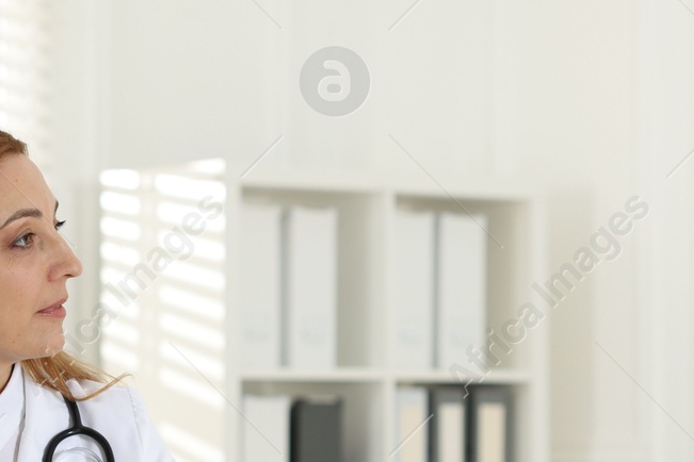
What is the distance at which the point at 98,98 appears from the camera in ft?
13.5

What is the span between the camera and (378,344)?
3.82m

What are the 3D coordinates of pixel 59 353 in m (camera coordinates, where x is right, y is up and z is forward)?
(-0.39, -0.17, 2.15)

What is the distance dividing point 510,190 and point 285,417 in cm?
83

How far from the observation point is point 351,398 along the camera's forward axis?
13.0 feet

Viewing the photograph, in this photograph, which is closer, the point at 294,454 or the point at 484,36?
the point at 294,454

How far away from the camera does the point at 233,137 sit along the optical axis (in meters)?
4.24

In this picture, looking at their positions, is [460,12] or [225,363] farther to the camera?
[460,12]

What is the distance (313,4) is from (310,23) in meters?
0.06

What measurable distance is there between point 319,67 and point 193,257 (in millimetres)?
825

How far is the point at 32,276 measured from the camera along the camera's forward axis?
2.09 meters

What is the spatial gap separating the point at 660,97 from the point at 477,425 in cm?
101

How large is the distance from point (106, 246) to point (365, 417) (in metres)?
0.78

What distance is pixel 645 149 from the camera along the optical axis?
160 inches

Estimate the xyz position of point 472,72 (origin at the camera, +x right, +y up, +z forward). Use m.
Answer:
(0.36, 0.45, 4.41)

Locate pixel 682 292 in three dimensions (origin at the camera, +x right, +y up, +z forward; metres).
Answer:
(0.88, -0.16, 3.98)

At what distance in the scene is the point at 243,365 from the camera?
12.1 ft

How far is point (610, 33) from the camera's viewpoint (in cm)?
420

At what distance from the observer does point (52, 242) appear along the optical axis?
7.03ft

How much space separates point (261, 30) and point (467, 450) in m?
1.27
